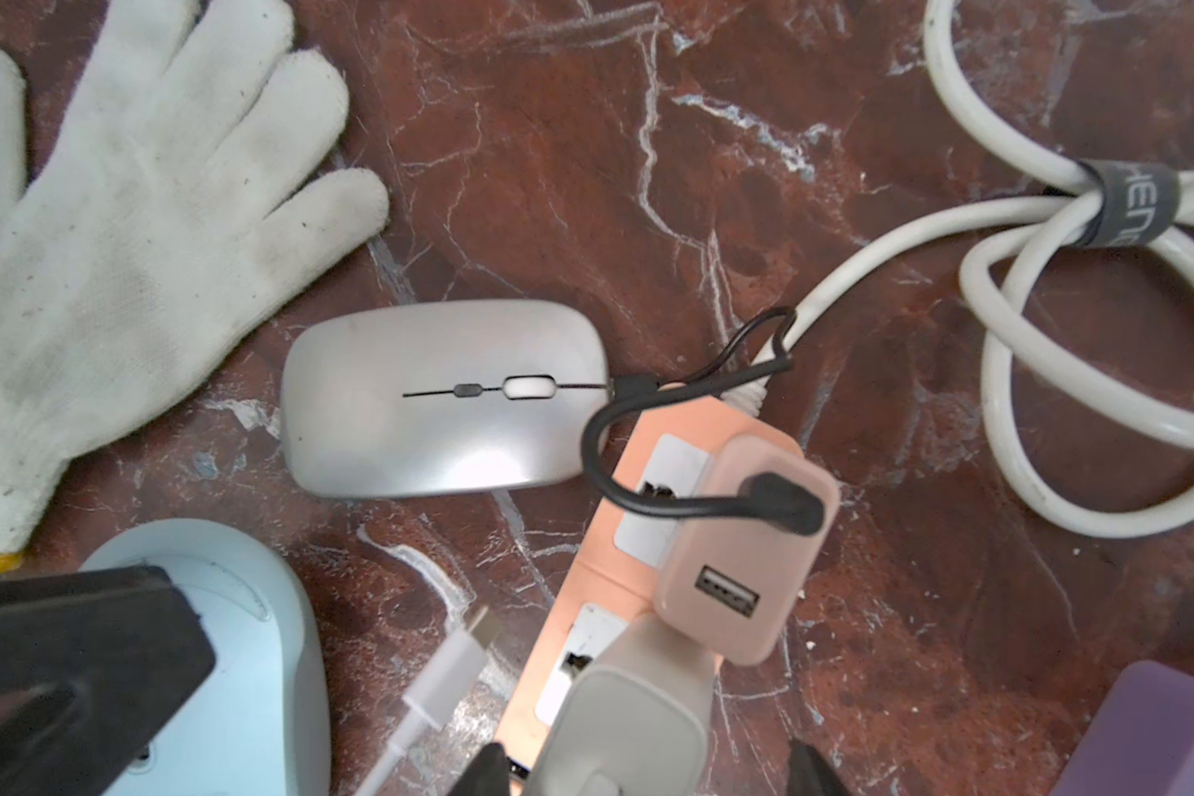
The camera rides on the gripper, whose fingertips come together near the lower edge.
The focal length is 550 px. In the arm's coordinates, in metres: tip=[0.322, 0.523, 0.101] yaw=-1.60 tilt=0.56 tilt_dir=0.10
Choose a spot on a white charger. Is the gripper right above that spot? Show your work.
White charger: pixel (618, 723)
Going straight down, the gripper lands at: (647, 767)
Error right in the image ≈ -0.004 m
Error up in the image ≈ 0.009 m
Image right, in the arm's axes = (cos(yaw), sin(yaw)) = (cos(-1.60), sin(-1.60)) = (-0.029, -1.000)
Image up, in the arm's axes = (-sin(yaw), cos(yaw)) = (1.000, -0.029)
Move = error right × image right + error up × image up = -0.004 × (-0.029, -1.000) + 0.009 × (1.000, -0.029) = (0.009, 0.004) m
Goal = tip + move = (0.322, 0.523) + (0.009, 0.004) = (0.331, 0.527) m
Length of the move = √(0.009² + 0.004²) = 0.010 m
Lined up (within 0.02 m)? 0.010 < 0.02, so yes
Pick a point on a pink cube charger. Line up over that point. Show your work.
Pink cube charger: pixel (752, 545)
Going straight down, the gripper lands at: (647, 767)
Error right in the image ≈ 0.020 m
Error up in the image ≈ 0.035 m
Image right, in the arm's axes = (cos(yaw), sin(yaw)) = (cos(-1.60), sin(-1.60)) = (-0.029, -1.000)
Image up, in the arm's axes = (-sin(yaw), cos(yaw)) = (1.000, -0.029)
Move = error right × image right + error up × image up = 0.020 × (-0.029, -1.000) + 0.035 × (1.000, -0.029) = (0.034, -0.021) m
Goal = tip + move = (0.322, 0.523) + (0.034, -0.021) = (0.356, 0.502) m
Length of the move = √(0.034² + (-0.021)²) = 0.040 m
Lined up before the move (within 0.02 m)? 0.040 ≥ 0.02, so no
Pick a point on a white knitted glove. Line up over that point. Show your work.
White knitted glove: pixel (91, 231)
Going straight down, the gripper lands at: (647, 767)
Error right in the image ≈ -0.205 m
Error up in the image ≈ 0.131 m
Image right, in the arm's axes = (cos(yaw), sin(yaw)) = (cos(-1.60), sin(-1.60)) = (-0.029, -1.000)
Image up, in the arm's axes = (-sin(yaw), cos(yaw)) = (1.000, -0.029)
Move = error right × image right + error up × image up = -0.205 × (-0.029, -1.000) + 0.131 × (1.000, -0.029) = (0.137, 0.201) m
Goal = tip + move = (0.322, 0.523) + (0.137, 0.201) = (0.459, 0.724) m
Length of the move = √(0.137² + 0.201²) = 0.243 m
Lined up before the move (within 0.02 m)? 0.243 ≥ 0.02, so no
